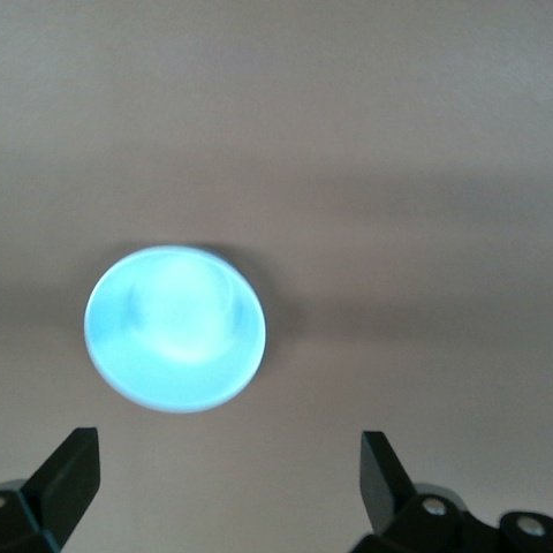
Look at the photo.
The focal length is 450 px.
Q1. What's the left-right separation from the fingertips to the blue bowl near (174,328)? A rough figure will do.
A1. Left 5 centimetres.

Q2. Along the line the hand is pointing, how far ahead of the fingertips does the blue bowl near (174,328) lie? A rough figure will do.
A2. Approx. 18 centimetres.

